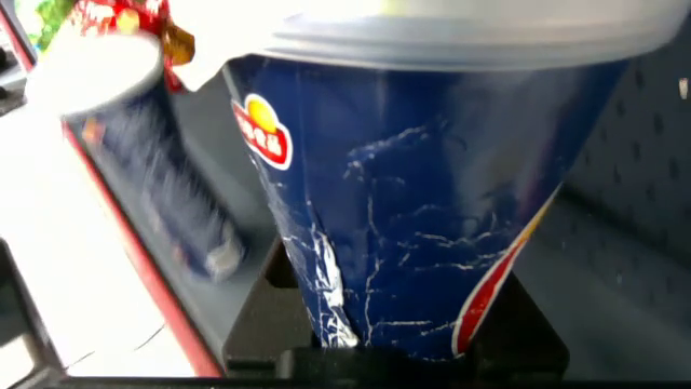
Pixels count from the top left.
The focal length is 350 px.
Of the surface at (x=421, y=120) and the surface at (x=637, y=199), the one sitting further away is the surface at (x=637, y=199).
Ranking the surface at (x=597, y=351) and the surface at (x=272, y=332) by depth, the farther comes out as the surface at (x=597, y=351).
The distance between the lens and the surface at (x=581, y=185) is 12.5 inches.
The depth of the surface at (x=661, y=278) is 11.4 inches.
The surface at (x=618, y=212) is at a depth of 11.9 inches.
